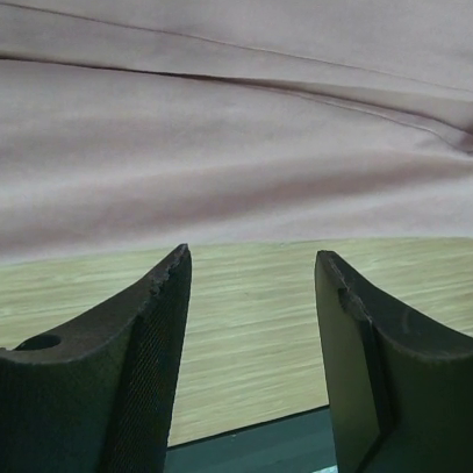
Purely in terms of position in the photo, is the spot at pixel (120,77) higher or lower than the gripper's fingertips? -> Higher
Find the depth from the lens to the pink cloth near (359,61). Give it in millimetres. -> About 225 mm
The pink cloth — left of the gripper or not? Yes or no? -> No
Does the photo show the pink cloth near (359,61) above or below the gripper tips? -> Above
